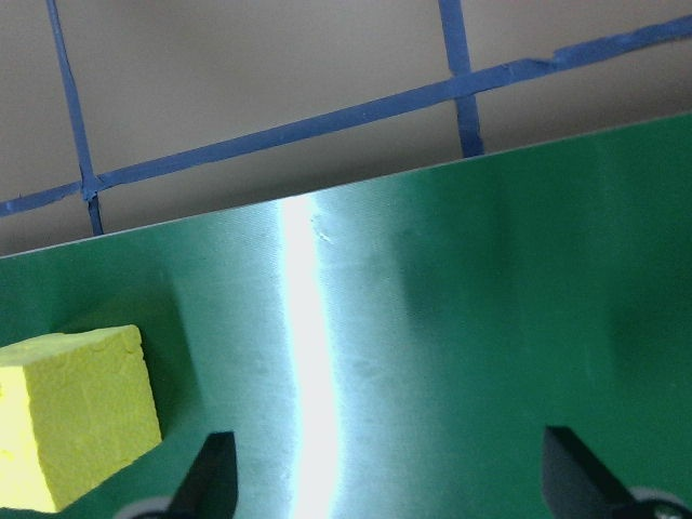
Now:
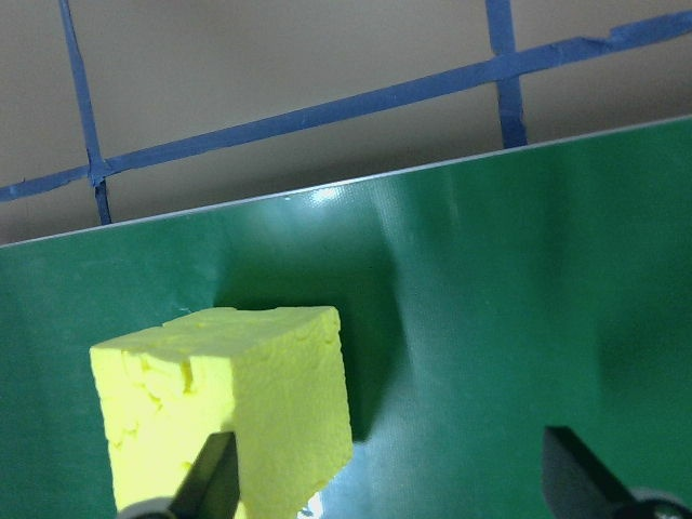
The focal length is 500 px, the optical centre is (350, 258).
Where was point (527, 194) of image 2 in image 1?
[472, 200]
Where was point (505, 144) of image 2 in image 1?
[464, 155]
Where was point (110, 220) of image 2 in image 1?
[99, 232]
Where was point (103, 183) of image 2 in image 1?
[95, 197]
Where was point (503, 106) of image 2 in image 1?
[461, 121]
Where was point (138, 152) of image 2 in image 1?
[129, 169]
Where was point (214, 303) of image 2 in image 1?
moved
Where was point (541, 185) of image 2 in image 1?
[484, 192]
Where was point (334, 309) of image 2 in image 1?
moved
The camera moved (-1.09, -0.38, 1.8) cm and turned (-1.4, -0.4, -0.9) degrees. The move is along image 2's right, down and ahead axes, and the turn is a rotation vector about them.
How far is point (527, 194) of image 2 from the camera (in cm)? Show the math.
Match in image 1: (472, 200)
Lens distortion: small
Without the rotation = (472, 200) rotated by (1.4, 0.4, 0.9) degrees = (477, 189)
Shift in x = 477 - 527 = -50 px
Pixels from centre = 477 - 350 = 127 px
Depth = (focal length × move right - pixels from centre × move ahead) / shift = (500 × (-1.09) - 127 × 1.8) / (-50) = (-545 - 228.6) / (-50) = -773.6 / (-50) = 15.5 cm
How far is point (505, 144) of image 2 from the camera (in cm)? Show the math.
Match in image 1: (464, 155)
Lens distortion: small
Without the rotation = (464, 155) rotated by (1.4, 0.4, 0.9) degrees = (470, 144)
Shift in x = 470 - 505 = -35 px
Pixels from centre = 470 - 350 = 120 px
Depth = (focal length × move right - pixels from centre × move ahead) / shift = (500 × (-1.09) - 120 × 1.8) / (-35) = (-545 - 216) / (-35) = -761 / (-35) = 21.7 cm
